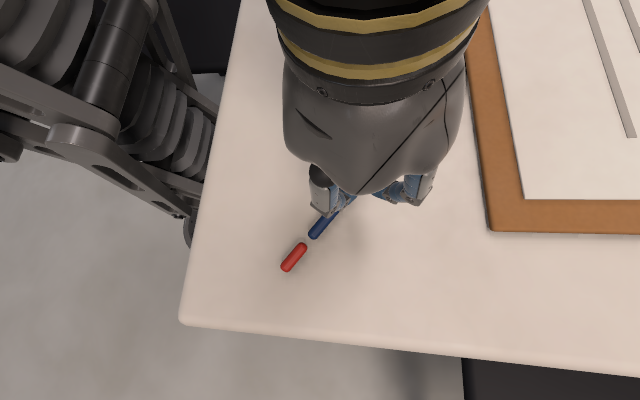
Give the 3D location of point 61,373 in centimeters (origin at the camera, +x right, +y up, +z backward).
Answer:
(-105.1, -70.5, -99.9)

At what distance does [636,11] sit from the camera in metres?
0.27

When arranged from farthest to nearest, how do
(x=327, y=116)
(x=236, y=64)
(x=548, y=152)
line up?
(x=236, y=64) > (x=548, y=152) > (x=327, y=116)

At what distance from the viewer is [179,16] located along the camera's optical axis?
0.79 m

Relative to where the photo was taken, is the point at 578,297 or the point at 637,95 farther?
the point at 637,95

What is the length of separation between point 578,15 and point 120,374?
1.56 m

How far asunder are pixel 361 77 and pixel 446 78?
0.04 metres

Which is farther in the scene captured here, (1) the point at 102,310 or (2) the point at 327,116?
(1) the point at 102,310

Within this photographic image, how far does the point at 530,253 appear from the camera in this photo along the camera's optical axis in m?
0.23

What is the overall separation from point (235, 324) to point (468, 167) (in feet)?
0.94

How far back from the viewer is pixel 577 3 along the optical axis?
278 mm

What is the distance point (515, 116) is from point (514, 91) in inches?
1.20

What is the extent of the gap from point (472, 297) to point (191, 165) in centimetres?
49.9

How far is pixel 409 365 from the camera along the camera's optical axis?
33.01 inches

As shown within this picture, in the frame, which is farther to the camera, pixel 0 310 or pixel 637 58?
pixel 0 310

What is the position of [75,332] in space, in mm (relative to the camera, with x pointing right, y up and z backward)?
(-1033, -560, -1038)

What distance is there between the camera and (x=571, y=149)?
236 millimetres

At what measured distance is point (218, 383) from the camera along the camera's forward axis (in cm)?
90.7

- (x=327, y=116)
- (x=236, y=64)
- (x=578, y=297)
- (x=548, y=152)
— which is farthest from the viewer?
(x=236, y=64)

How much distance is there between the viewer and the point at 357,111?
3.11 inches

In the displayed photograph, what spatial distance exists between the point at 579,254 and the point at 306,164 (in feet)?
0.89

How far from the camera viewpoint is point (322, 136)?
94 mm

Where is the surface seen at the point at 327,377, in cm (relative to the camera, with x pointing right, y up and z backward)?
(2.6, -62.3, -86.3)
